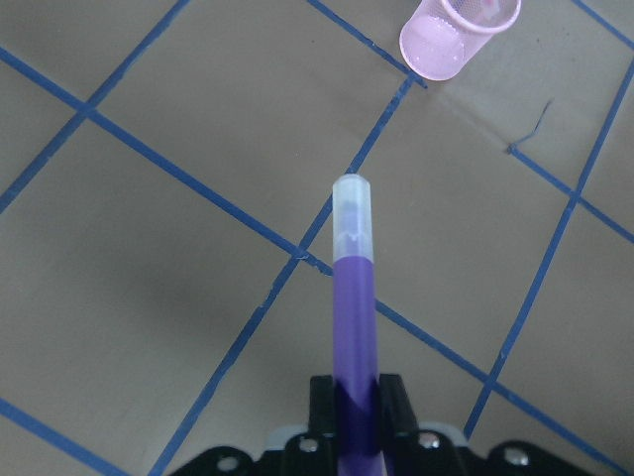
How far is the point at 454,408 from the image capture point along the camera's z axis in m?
0.46

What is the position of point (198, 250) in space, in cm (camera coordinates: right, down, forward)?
(-11.4, 1.2, 42.7)

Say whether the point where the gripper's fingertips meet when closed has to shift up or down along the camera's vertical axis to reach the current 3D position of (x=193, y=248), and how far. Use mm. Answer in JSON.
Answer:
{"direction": "up", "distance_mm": 48}

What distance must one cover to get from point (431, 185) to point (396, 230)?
0.217 ft

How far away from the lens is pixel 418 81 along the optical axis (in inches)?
20.28

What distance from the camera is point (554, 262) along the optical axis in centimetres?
51.7

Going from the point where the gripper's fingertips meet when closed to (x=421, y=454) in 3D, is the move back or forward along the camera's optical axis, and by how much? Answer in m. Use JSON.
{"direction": "back", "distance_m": 0.052}

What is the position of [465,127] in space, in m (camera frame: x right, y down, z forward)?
(0.163, -0.124, 0.520)

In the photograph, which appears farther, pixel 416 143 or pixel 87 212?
pixel 416 143

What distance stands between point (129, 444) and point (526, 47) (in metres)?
0.61

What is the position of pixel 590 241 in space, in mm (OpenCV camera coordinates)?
(315, 5, 535)

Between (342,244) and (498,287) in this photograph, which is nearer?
(342,244)

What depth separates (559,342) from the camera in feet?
1.64

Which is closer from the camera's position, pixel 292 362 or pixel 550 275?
pixel 292 362

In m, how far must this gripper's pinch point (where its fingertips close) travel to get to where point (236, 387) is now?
0.28

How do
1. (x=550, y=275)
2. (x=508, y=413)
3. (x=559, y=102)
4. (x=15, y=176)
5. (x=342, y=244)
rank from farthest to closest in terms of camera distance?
(x=559, y=102), (x=550, y=275), (x=508, y=413), (x=15, y=176), (x=342, y=244)

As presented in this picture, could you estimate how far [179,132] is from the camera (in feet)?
1.45

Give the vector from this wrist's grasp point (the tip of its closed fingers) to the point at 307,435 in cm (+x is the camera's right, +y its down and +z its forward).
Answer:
(-1.5, -0.8, -4.4)

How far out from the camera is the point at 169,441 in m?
0.39

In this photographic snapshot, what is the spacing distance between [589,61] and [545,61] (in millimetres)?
69

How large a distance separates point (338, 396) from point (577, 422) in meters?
0.46

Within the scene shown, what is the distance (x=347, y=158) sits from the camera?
47.9 centimetres

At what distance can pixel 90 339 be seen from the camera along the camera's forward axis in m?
0.39

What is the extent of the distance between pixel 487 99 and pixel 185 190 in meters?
0.36

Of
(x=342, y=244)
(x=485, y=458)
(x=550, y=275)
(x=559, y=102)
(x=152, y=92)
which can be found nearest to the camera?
(x=485, y=458)

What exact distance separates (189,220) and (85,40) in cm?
20.0

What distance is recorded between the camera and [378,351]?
0.45m
